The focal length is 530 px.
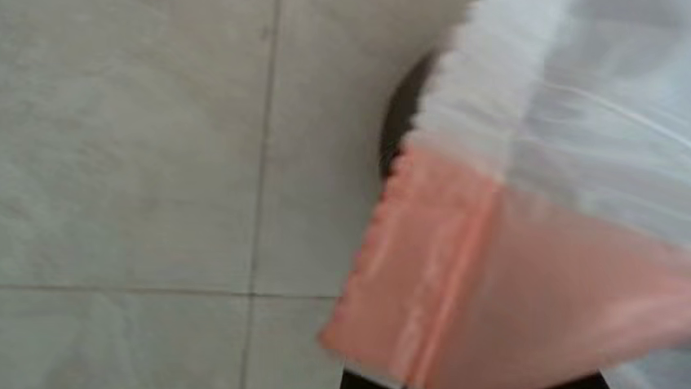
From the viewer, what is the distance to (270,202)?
1.368 ft

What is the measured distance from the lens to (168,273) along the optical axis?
1.338 ft

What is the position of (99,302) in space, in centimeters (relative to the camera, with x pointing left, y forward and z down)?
(17.8, 40.2, 7.8)

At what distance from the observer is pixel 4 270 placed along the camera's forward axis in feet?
1.280

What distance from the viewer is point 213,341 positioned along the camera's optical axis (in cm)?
41.5

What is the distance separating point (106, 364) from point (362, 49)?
0.991 feet

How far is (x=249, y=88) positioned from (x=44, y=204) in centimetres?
16.4

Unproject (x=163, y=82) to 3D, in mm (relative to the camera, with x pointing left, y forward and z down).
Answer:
(130, 390, -80)

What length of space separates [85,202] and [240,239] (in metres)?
0.111

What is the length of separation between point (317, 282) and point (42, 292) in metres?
0.195

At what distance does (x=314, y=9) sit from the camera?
39.8 cm

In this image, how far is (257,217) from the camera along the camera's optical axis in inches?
16.37

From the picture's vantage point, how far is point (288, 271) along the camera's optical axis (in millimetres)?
420

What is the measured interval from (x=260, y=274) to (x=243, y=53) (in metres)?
0.167

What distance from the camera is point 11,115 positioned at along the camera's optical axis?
1.235ft

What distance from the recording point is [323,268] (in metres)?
0.424

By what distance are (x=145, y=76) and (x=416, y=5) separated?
207mm

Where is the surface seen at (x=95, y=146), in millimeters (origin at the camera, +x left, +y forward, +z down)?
(177, 389, -34)
